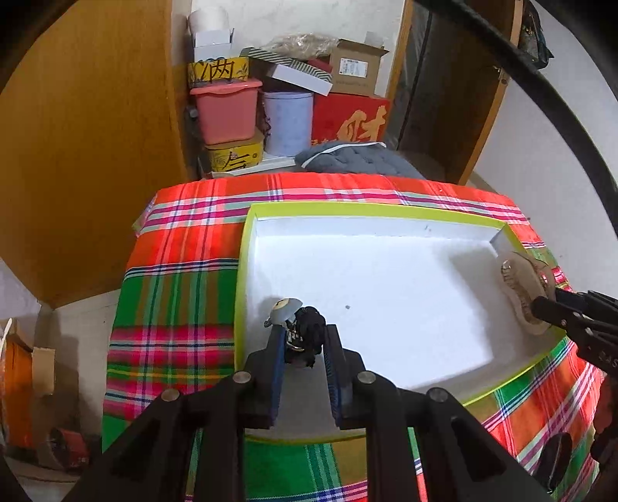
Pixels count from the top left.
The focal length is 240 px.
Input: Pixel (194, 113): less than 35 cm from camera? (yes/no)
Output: No.
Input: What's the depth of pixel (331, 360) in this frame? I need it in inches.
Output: Approx. 3.6 in.
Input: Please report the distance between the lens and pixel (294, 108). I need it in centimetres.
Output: Approx. 68.2 cm.
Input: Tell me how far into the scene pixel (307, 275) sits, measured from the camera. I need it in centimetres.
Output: Approx. 16.7 cm.
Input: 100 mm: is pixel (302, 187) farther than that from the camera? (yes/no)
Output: Yes.
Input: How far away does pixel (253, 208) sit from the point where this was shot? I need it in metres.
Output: Approx. 0.166 m.
